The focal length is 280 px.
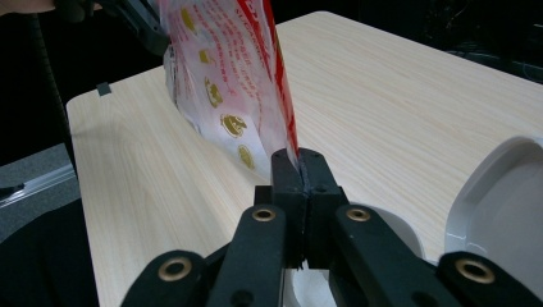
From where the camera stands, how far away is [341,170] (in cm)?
31.9

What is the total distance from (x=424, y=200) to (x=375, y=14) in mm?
1467

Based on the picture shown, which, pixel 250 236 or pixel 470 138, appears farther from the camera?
pixel 470 138

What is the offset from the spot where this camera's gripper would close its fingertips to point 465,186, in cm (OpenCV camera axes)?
(8.3, 0.9, 1.8)

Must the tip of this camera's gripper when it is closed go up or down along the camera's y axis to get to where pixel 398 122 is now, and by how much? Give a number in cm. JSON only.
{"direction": "up", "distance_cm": 4.8}

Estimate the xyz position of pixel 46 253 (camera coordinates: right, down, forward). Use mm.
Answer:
(-284, 128, 350)

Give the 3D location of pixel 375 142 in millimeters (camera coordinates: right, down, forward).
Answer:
(130, -13, 346)

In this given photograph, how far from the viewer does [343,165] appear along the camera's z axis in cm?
32.5

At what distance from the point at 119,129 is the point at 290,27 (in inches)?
16.66

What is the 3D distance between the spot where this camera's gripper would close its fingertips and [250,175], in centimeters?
21.9

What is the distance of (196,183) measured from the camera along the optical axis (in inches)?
12.87

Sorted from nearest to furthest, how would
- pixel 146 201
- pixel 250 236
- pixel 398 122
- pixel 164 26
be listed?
pixel 250 236 → pixel 164 26 → pixel 146 201 → pixel 398 122

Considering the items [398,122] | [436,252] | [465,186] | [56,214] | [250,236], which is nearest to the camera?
[250,236]

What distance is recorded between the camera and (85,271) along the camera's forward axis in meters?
0.34

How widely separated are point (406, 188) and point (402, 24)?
1.46 meters

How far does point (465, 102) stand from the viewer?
383 millimetres

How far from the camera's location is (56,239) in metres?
0.37

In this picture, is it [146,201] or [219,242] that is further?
[146,201]

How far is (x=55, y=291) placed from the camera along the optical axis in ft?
1.06

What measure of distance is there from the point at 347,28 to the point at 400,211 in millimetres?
457

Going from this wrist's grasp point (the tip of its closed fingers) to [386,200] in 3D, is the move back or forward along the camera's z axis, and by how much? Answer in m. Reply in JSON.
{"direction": "forward", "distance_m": 0.174}

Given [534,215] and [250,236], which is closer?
[250,236]

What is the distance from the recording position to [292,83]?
46.1 cm

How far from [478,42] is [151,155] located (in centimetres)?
200.6

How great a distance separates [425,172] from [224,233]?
0.23m

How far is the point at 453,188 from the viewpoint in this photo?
28.8 centimetres

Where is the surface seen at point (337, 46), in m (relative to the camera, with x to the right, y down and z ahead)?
(0.129, -0.207, 0.538)
